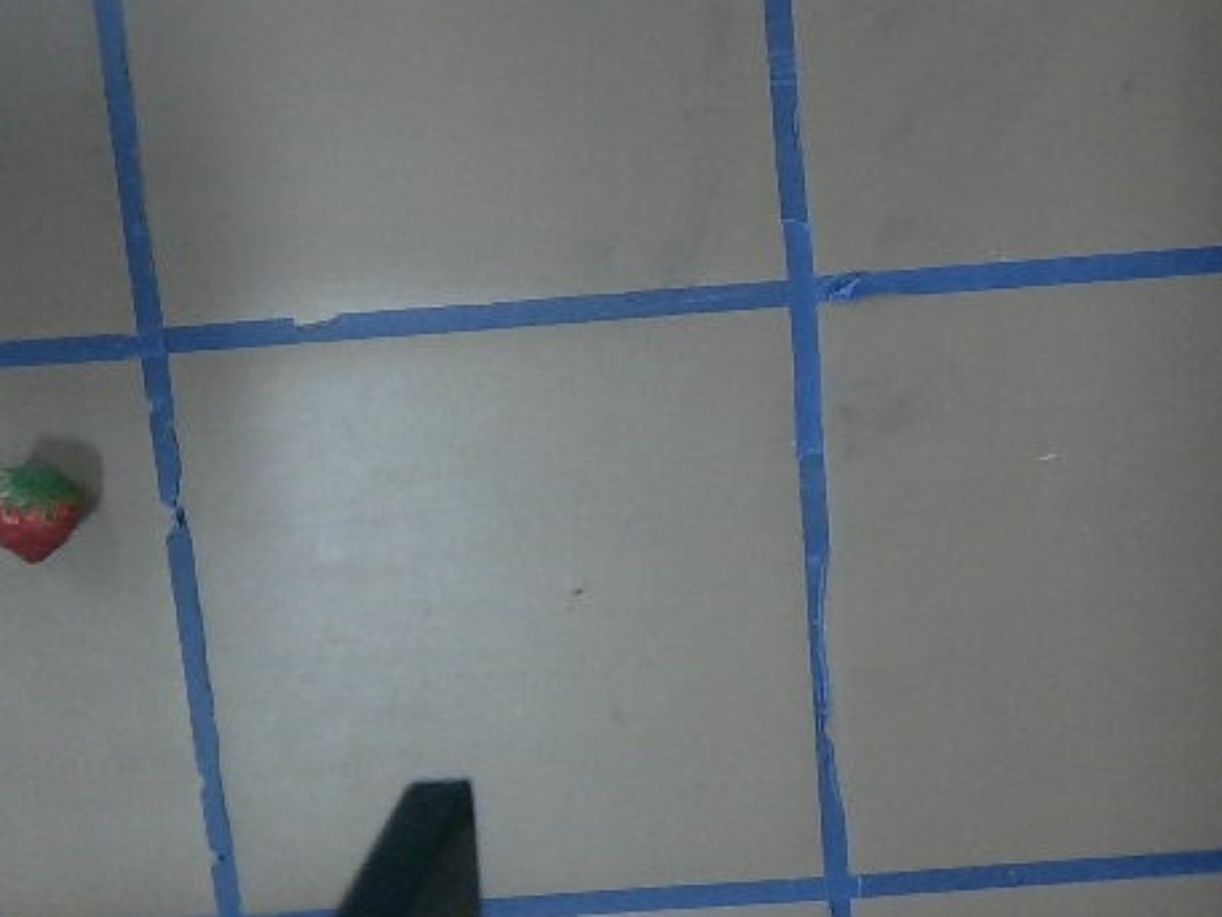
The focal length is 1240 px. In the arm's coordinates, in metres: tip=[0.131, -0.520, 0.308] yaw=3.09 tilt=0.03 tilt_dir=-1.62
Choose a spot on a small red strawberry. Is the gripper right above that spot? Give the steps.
Small red strawberry: pixel (33, 511)
Going straight down, the gripper lands at: (793, 451)
Error right in the image ≈ -0.274 m
Error up in the image ≈ -0.012 m
Image right, in the arm's axes = (cos(yaw), sin(yaw)) = (cos(3.09), sin(3.09)) = (-0.999, 0.052)
Image up, in the arm's axes = (-sin(yaw), cos(yaw)) = (-0.052, -0.999)
Move = error right × image right + error up × image up = -0.274 × (-0.999, 0.052) + (-0.012) × (-0.052, -0.999) = (0.274, -0.002) m
Target = tip + move = (0.131, -0.520) + (0.274, -0.002) = (0.405, -0.522) m
Distance to move = √(0.274² + (-0.002)²) = 0.274 m
Lined up (within 0.02 m)? 0.274 ≥ 0.02, so no
